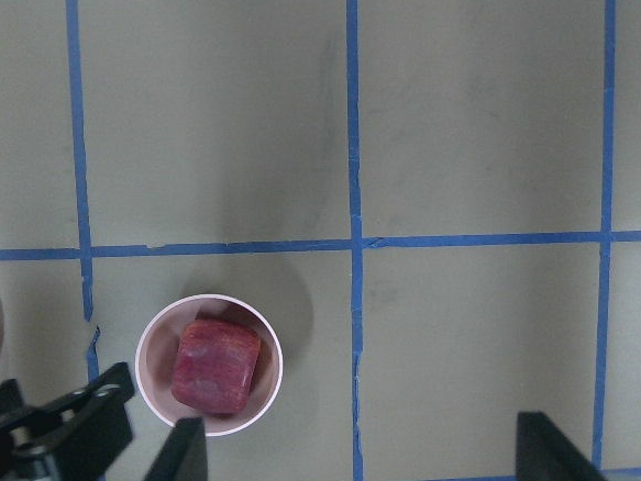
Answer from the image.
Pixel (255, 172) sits 459 millimeters from the camera.
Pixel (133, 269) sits 461 millimeters from the camera.
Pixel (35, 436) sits 232 millimeters from the camera.
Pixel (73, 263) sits 457 millimeters from the camera.
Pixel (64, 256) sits 456 millimeters from the camera.
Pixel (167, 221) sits 459 millimeters from the camera.
